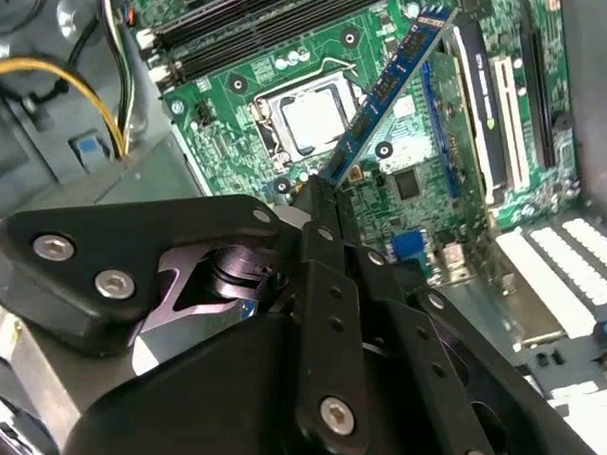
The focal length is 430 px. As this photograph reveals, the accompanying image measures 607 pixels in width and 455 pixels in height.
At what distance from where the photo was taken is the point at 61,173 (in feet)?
1.03

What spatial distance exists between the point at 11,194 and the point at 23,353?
0.788 feet

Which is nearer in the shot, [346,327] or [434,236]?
[346,327]

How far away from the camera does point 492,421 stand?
97 millimetres

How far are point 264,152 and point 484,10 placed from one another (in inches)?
6.22

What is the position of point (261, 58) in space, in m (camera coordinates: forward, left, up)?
(0.267, 0.026, 0.105)

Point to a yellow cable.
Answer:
(21, 63)

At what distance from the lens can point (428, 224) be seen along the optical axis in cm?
31.9

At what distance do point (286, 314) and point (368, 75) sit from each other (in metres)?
0.22

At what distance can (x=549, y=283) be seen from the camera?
0.26 meters

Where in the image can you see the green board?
[456, 182]

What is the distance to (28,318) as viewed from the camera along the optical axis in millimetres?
71

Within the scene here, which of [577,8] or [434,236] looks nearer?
[577,8]

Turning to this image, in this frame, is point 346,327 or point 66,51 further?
point 66,51

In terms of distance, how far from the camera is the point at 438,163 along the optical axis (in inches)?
11.81

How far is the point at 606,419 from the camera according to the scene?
186 mm

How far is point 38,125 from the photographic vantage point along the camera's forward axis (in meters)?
0.30

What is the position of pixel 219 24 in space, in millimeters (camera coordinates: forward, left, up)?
(253, 50, 120)
